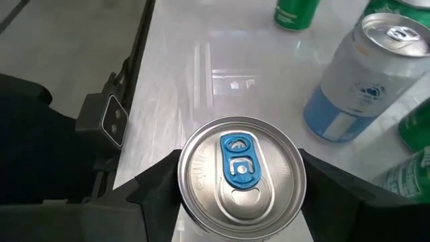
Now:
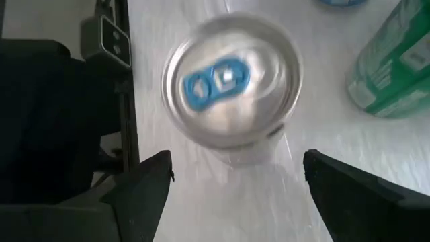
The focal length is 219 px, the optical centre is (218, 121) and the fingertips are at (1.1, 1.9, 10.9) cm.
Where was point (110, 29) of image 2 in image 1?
[114, 108]
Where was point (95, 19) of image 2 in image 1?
[103, 96]
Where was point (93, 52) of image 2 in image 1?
[89, 128]
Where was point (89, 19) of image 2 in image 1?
[95, 94]
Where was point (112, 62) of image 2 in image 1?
[105, 141]
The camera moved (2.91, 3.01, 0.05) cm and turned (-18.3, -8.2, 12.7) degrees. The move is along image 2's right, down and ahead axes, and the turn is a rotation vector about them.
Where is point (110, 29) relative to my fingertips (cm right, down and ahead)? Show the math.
Match in image 1: (114, 108)
Lens distortion: small
With the camera's turn undone = (114, 108) rotated by (18.3, 8.2, -12.7) degrees = (138, 58)
Shift in y = 58 - 29 = 29 px
Pixels from centre = 58 - 121 = -63 px
Depth = (focal length * move down - pixels from centre * move ahead) / shift = (219 * 3.01 - (-63) * 0.05) / 29 = (659.19 - (-3.15)) / 29 = 662.34 / 29 = 22.8 cm
Right of the camera ~ -11.4 cm
Down from the camera ~ -9.6 cm
Offset = (right, down, depth) - fingertips = (-11.4, -9.6, 22.8) - (1.1, 1.9, 10.9) = (-12.5, -11.5, 11.9) cm
Would closing now pinch that exact spot? no
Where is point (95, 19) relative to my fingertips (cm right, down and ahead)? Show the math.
Match in image 1: (103, 96)
Lens distortion: small
With the camera's turn undone = (103, 96) rotated by (18.3, 8.2, -12.7) degrees = (124, 48)
Shift in x = 124 - 95 = 29 px
Pixels from centre = 124 - 218 = -94 px
Depth = (focal length * move right - pixels from centre * move ahead) / shift = (219 * 2.91 - (-94) * 0.05) / 29 = (637.29 - (-4.7)) / 29 = 641.99 / 29 = 22.1 cm
Right of the camera ~ -12.6 cm
Down from the camera ~ -10.4 cm
Offset = (right, down, depth) - fingertips = (-12.6, -10.4, 22.1) - (1.1, 1.9, 10.9) = (-13.7, -12.3, 11.2) cm
Would closing now pinch that exact spot? no
